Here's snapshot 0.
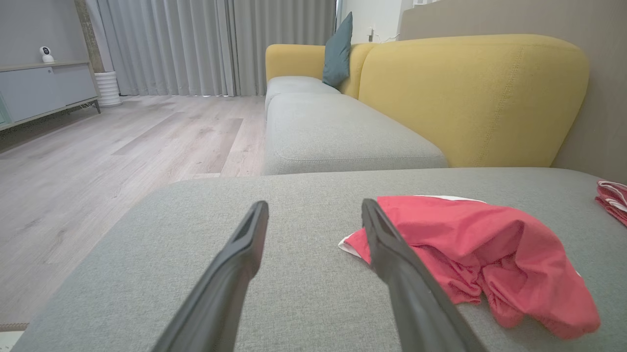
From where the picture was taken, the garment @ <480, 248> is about 0.2 m away.
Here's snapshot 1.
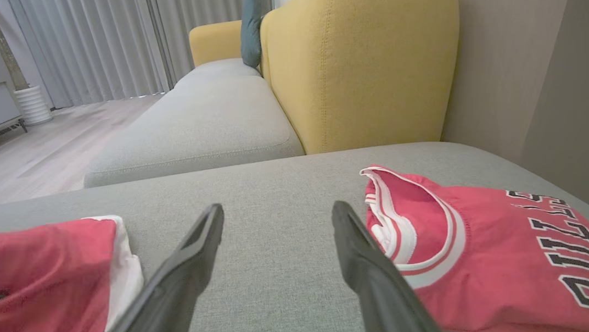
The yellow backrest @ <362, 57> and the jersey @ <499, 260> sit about 0.4 m from each other.
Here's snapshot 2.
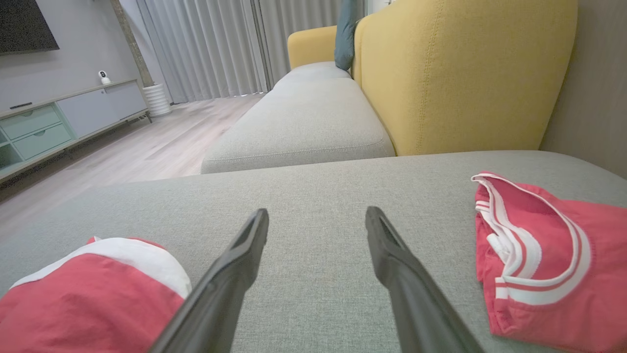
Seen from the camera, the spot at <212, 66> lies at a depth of 3.5 m.
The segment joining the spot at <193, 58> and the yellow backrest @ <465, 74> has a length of 4.0 m.
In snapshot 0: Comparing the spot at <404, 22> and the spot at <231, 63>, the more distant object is the spot at <231, 63>.
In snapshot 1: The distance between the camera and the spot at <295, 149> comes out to 0.7 m.
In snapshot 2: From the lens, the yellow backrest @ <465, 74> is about 0.5 m away.
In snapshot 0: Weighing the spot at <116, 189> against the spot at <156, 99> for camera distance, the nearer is the spot at <116, 189>.
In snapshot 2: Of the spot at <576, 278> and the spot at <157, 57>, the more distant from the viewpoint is the spot at <157, 57>.
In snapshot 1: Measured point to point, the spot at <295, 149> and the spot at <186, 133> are 0.3 m apart.
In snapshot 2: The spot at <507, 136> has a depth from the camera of 0.5 m.
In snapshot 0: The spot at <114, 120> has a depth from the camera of 2.2 m.
